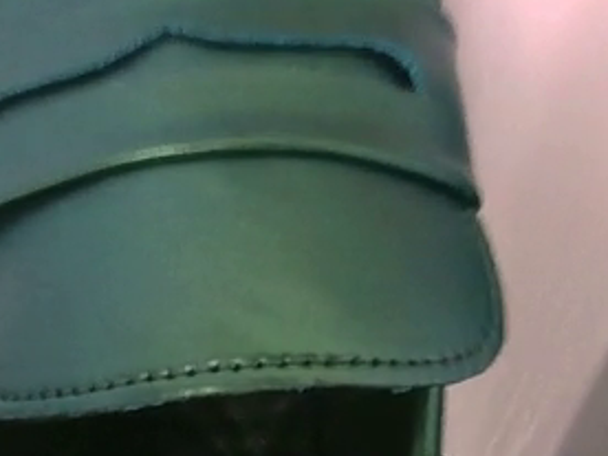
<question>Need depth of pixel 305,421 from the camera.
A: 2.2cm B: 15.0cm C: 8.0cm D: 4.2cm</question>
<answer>B</answer>
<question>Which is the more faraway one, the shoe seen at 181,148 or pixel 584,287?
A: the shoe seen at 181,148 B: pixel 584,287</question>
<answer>B</answer>
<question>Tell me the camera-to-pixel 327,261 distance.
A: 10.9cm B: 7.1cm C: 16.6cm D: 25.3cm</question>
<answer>A</answer>
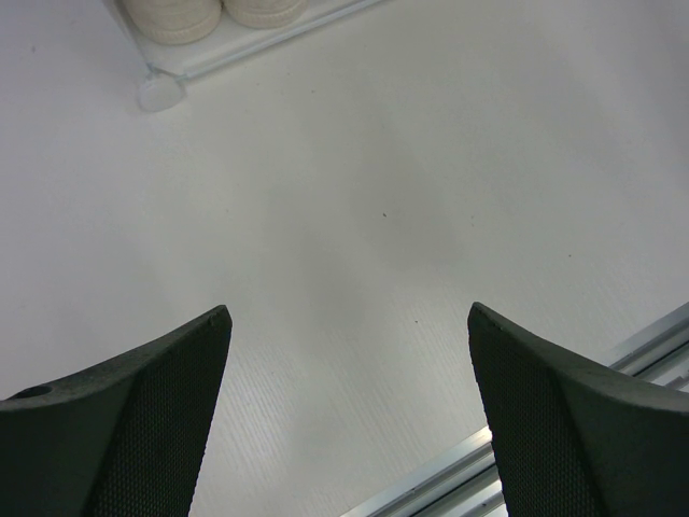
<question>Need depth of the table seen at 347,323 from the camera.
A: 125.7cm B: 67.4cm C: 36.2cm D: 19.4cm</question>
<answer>C</answer>
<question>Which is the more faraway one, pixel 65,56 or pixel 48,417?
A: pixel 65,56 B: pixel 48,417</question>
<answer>A</answer>
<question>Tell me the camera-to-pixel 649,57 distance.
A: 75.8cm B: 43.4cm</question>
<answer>B</answer>
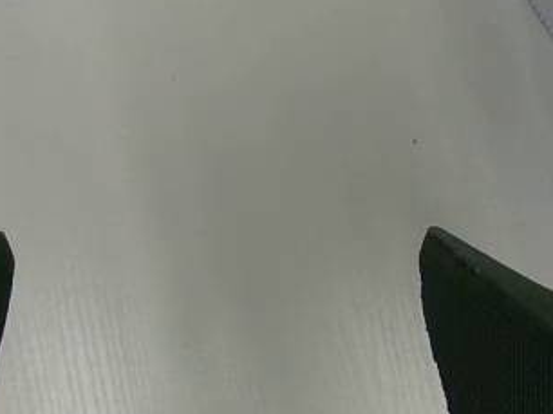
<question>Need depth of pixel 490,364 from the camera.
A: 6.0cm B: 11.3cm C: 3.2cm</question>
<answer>B</answer>
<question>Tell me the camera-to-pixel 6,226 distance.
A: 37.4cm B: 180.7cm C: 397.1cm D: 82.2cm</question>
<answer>A</answer>
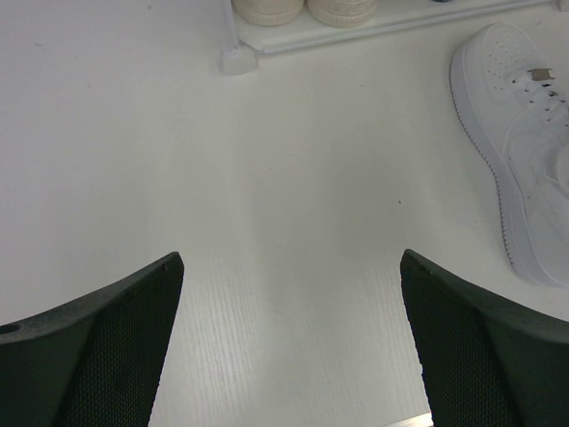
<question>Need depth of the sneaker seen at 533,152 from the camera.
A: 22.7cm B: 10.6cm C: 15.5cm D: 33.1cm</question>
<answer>D</answer>
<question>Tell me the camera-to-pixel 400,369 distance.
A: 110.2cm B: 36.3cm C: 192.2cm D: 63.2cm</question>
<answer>B</answer>
